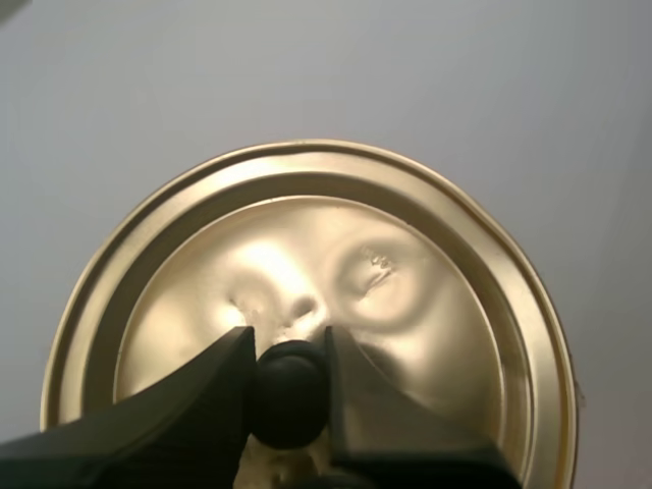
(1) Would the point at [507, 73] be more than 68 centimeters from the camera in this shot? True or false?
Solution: False
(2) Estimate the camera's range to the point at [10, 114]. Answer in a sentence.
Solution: It's roughly 25.0 centimeters from the lens.
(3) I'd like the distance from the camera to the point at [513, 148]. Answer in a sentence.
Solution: That's 26.8 centimeters.
